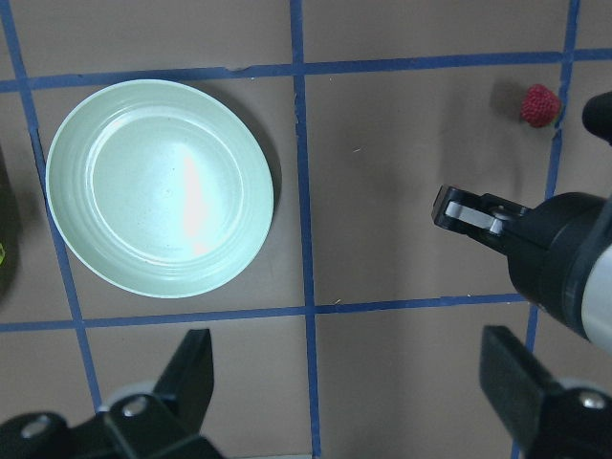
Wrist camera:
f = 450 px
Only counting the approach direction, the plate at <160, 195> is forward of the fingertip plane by 26 centimetres.
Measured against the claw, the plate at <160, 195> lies left.
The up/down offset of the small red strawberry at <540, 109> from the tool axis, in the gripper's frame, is 9 centimetres up.
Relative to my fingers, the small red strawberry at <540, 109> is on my right.
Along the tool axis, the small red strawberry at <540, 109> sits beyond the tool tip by 25 centimetres.
